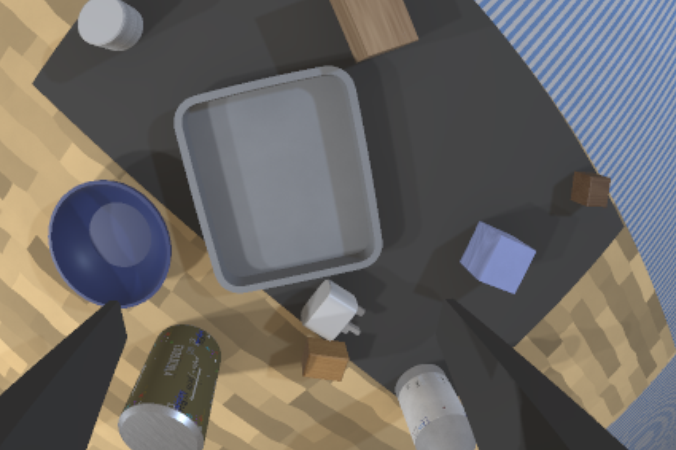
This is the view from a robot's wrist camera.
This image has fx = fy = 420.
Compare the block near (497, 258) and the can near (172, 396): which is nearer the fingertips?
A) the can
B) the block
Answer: A)
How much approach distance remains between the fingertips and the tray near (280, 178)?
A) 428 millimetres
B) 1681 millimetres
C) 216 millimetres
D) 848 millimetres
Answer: C)
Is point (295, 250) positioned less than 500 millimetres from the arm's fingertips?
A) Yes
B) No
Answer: A)
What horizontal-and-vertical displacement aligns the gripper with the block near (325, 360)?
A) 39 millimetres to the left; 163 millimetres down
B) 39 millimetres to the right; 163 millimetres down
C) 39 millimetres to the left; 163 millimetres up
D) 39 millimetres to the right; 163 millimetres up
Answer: B)
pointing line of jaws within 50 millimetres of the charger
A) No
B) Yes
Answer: A)
